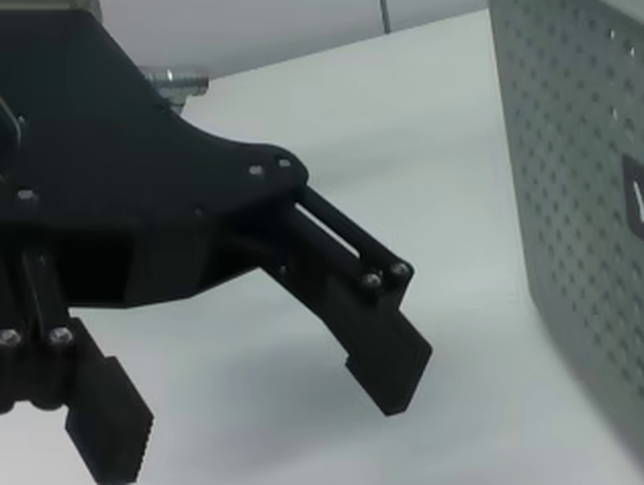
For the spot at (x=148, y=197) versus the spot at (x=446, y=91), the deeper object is the spot at (x=446, y=91).
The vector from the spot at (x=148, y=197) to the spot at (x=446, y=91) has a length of 36 cm.
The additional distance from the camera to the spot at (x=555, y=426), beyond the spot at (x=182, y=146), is 7 cm.
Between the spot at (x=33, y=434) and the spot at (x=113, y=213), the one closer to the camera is the spot at (x=113, y=213).
